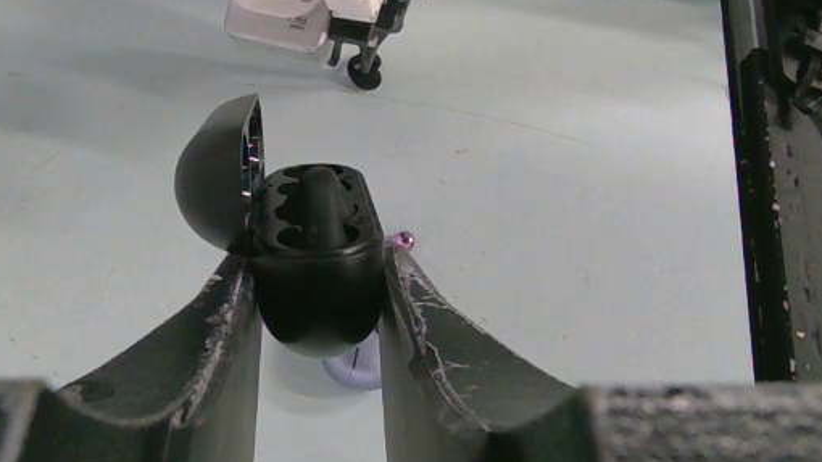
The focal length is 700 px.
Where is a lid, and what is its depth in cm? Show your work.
Location: (218, 174)
Edges: (180, 157), (263, 179)
Apparent size = √((263 − 180)² + (179 − 157)²) = 86 px
Real size ≈ 1.6 cm
Depth = focal length × real size ÷ apparent size = 700 × 1.6 ÷ 86 = 13.0 cm
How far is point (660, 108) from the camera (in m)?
0.473
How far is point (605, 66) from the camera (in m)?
0.484
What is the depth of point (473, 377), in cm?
8.2
